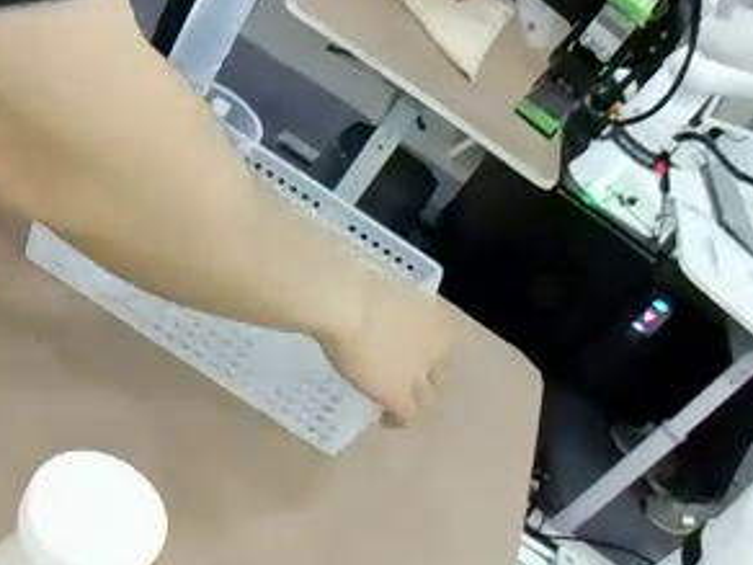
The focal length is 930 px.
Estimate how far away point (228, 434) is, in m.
0.629
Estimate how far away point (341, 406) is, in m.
0.640
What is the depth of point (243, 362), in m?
0.638
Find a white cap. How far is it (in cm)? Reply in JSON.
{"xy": [88, 512], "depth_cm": 31.5}
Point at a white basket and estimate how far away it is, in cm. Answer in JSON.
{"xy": [279, 370], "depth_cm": 63.1}
